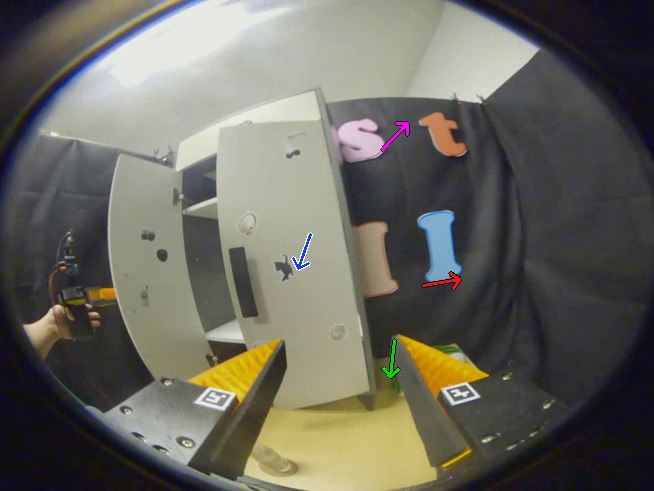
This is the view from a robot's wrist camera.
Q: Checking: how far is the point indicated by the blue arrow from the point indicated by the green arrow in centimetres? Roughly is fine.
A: approx. 66 centimeters
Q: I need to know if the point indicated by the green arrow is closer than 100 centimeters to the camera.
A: yes
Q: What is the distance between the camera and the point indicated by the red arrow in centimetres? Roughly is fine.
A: approx. 77 centimeters
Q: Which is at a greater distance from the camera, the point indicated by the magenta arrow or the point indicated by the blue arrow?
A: the point indicated by the magenta arrow
